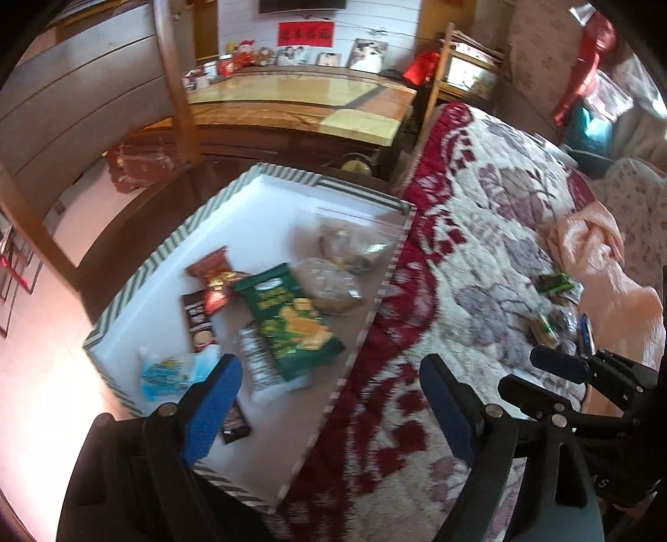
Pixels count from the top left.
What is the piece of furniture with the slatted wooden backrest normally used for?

It is normally used for sitting on.

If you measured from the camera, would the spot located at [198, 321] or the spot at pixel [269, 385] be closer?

the spot at pixel [269, 385]

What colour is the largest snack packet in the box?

The largest snack packet is dark green.

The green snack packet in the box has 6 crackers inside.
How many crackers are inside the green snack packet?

6 crackers

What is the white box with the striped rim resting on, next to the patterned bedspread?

A wooden chair

